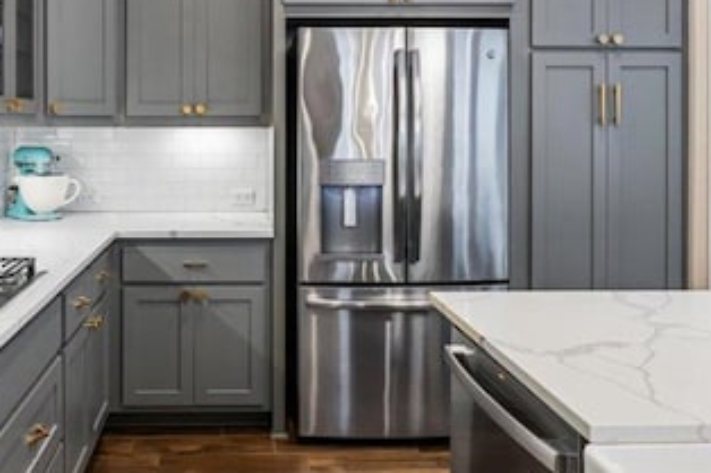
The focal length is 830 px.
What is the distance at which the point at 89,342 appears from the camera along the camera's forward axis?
9.74 ft

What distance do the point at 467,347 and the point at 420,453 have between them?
1.58 meters

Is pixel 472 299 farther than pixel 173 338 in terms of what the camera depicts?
No

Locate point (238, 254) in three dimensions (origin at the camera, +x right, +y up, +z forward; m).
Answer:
(-0.51, -0.08, 3.58)

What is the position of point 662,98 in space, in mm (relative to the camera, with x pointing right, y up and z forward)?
(1311, 602, 3688)

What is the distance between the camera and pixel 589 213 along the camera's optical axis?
12.1 ft

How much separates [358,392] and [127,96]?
1.68 meters

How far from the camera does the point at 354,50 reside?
341cm

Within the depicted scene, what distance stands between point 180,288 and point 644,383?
2.42 m

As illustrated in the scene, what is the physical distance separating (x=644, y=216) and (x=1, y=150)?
2.92 metres

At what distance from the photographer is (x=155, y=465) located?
3.33 metres

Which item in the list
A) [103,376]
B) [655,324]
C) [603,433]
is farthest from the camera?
[103,376]

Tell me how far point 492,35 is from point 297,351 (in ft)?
5.17

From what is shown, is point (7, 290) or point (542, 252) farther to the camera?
point (542, 252)

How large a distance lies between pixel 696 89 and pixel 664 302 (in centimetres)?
182

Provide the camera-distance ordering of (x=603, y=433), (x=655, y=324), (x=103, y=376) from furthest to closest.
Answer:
(x=103, y=376), (x=655, y=324), (x=603, y=433)

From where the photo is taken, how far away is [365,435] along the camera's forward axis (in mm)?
3575

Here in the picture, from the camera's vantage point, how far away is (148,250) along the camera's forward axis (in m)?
3.54

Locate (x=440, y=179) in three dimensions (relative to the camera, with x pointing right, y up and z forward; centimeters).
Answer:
(35, 24, 351)

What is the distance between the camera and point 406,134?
346 centimetres

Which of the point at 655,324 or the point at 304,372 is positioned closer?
the point at 655,324

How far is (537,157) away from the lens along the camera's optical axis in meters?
3.63

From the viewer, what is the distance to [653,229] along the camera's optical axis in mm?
3741
